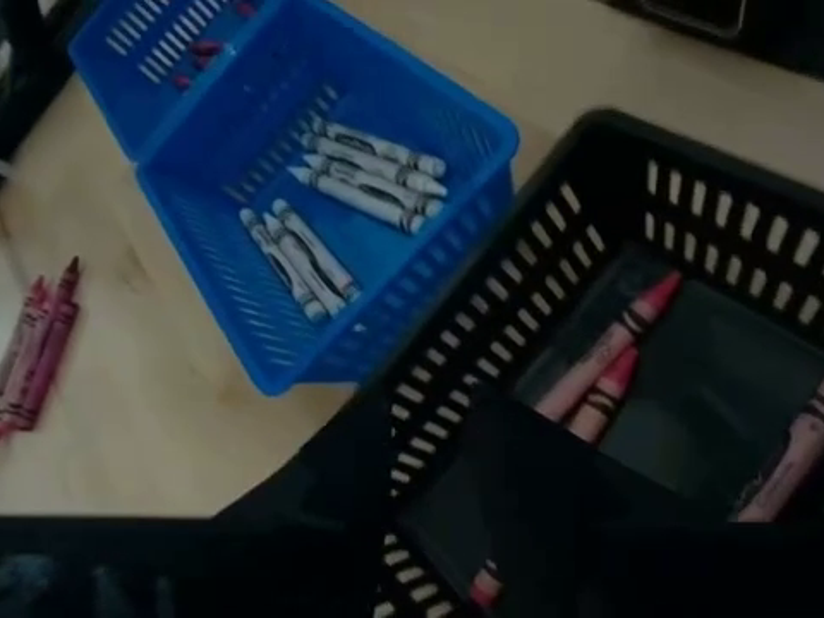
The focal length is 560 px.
**If you cut the photo in half but wanted to keep the part of the black basket at (817, 266), which half would you keep, left or right? Return JSON.**
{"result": "right"}

**Would a sideways shift to the camera's left take the gripper away from or toward the magenta crayon at (593, 418)? Return JSON.**
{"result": "away from"}

